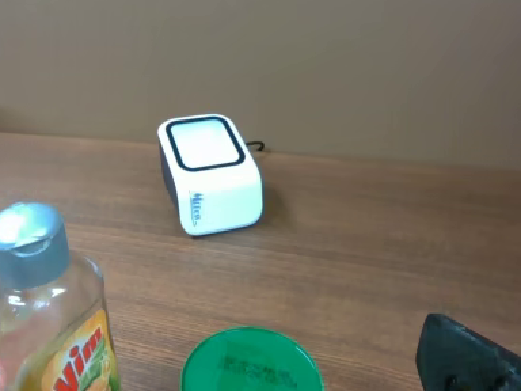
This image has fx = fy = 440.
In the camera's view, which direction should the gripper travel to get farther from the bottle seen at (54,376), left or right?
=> Right.
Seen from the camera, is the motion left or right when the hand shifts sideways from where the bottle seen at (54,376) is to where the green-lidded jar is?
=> Right.
